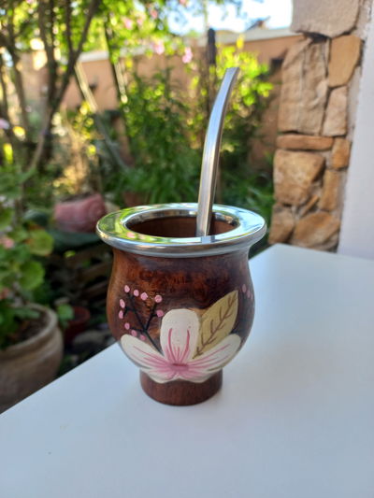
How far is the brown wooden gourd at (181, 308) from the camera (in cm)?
20.6
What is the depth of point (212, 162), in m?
0.21
